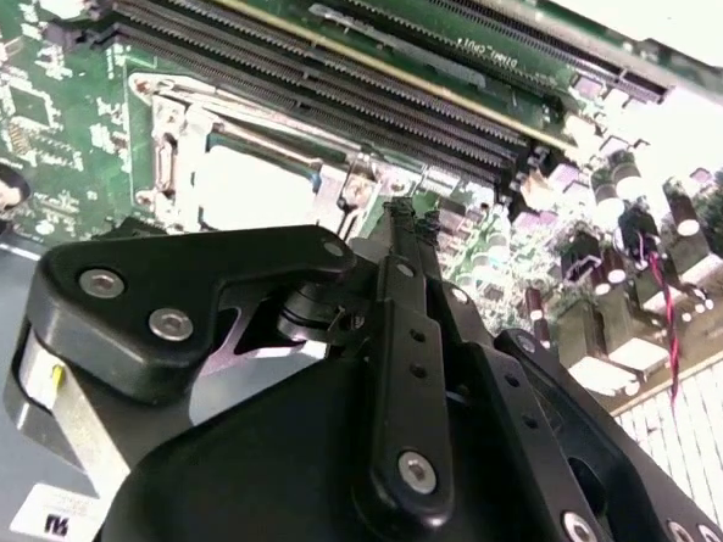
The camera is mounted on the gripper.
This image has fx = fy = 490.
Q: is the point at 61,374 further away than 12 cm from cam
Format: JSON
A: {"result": false}
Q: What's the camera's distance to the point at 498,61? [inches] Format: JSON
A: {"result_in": 5.3}
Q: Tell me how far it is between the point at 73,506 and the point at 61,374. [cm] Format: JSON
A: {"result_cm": 15.5}
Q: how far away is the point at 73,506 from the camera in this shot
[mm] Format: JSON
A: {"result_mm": 187}
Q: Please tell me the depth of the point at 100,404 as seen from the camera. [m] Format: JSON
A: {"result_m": 0.068}
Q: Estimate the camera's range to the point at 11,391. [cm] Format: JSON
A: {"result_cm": 8.0}
